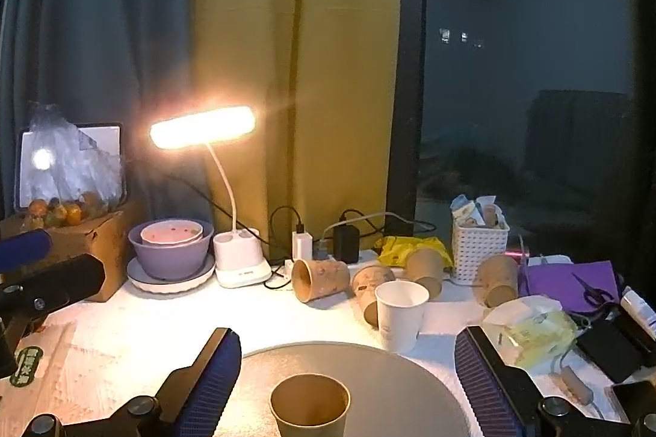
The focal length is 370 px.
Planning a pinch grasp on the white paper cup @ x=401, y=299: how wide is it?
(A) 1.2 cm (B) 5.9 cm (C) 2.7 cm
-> B
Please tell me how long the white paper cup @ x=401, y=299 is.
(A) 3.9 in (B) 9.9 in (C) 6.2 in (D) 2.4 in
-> A
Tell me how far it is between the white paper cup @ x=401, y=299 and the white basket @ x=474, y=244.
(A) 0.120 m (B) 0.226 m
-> B
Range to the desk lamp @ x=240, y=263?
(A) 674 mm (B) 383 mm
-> A
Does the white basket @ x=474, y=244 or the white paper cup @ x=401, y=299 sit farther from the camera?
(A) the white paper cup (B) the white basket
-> B
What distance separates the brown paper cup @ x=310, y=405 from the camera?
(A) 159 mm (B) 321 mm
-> B
